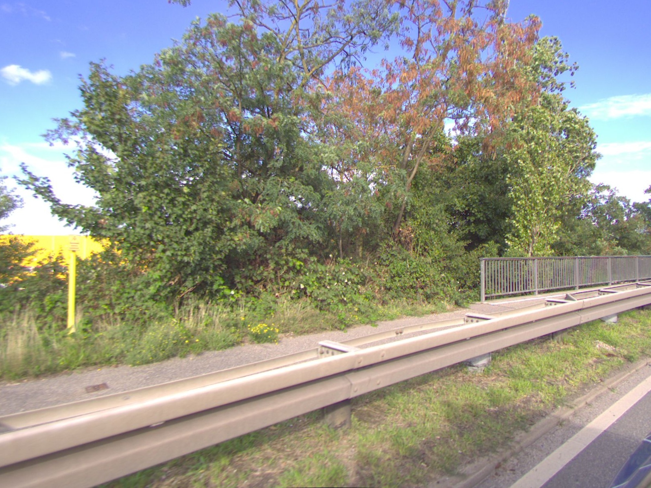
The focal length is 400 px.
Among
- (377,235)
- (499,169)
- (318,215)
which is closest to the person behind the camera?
(318,215)

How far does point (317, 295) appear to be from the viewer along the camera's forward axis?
23.5 ft

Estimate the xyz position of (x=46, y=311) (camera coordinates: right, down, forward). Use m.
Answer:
(-3.83, 0.89, 5.62)

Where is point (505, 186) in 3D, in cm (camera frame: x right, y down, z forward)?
(742, -227, 1651)

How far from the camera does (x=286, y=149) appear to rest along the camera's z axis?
719 cm

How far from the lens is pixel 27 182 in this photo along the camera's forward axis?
5527 millimetres

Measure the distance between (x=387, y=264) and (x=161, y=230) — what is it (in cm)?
578

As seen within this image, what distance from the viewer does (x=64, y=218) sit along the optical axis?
5.78 meters

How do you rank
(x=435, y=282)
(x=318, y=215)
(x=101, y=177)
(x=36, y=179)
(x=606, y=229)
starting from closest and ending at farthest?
(x=36, y=179) < (x=101, y=177) < (x=318, y=215) < (x=435, y=282) < (x=606, y=229)

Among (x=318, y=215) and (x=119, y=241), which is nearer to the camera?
(x=119, y=241)

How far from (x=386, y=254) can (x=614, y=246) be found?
1259cm

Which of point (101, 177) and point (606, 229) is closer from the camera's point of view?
point (101, 177)

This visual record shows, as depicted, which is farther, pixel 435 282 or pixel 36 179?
pixel 435 282

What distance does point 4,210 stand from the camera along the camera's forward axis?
52.3 ft

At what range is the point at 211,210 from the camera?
20.8ft

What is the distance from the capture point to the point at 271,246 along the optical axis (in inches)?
303

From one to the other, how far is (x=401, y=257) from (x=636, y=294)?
4658 millimetres

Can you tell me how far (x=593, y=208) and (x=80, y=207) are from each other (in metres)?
20.8

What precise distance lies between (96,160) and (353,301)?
526 centimetres

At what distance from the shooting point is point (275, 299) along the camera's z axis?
24.3ft

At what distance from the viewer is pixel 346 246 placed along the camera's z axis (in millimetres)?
10418

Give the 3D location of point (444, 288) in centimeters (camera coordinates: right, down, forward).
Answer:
(291, 105, 986)

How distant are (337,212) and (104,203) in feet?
14.9
